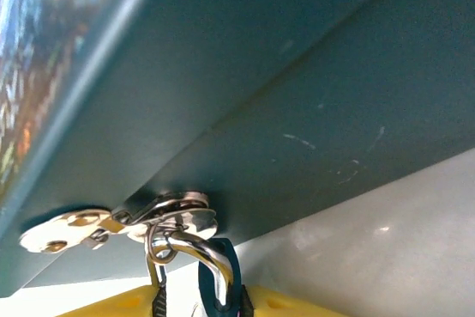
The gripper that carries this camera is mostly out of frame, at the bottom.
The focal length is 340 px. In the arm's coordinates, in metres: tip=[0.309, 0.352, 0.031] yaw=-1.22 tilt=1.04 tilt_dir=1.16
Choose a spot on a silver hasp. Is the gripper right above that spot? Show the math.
Silver hasp: at (175, 220)
Going straight down, the gripper lands at: (203, 302)
Gap right in the picture: about 0.014 m (measured parallel to the ground, though from here the point appears left of the landing spot)
Gap up in the picture: about 0.021 m
Picture right, in the arm's axes = (cos(yaw), sin(yaw)) = (cos(-1.22), sin(-1.22)) = (0.344, -0.939)
Picture up, in the arm's axes = (-sin(yaw), cos(yaw)) = (0.939, 0.344)
Move = gap right * picture right + gap up * picture up = 0.014 * (0.344, -0.939) + 0.021 * (0.939, 0.344) = (0.025, -0.006) m
Target = tip + move = (0.309, 0.352) + (0.025, -0.006) = (0.334, 0.346) m
Length of the move = sqrt(0.025^2 + (-0.006)^2) = 0.026 m
Lined up (within 0.02 m)? 0.026 >= 0.02, so no
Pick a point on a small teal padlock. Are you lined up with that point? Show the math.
Small teal padlock: at (218, 306)
Going straight down, the gripper lands at: (203, 302)
Gap right in the picture: about 0.006 m
Gap up in the picture: about 0.000 m
Picture right, in the arm's axes = (cos(yaw), sin(yaw)) = (cos(-1.22), sin(-1.22)) = (0.344, -0.939)
Picture up, in the arm's axes = (-sin(yaw), cos(yaw)) = (0.939, 0.344)
Move = gap right * picture right + gap up * picture up = 0.006 * (0.344, -0.939) + 0.000 * (0.939, 0.344) = (0.002, -0.006) m
Target = tip + move = (0.309, 0.352) + (0.002, -0.006) = (0.311, 0.346) m
Length of the move = sqrt(0.002^2 + (-0.006)^2) = 0.006 m
Lined up (within 0.02 m)? 0.006 < 0.02, so yes
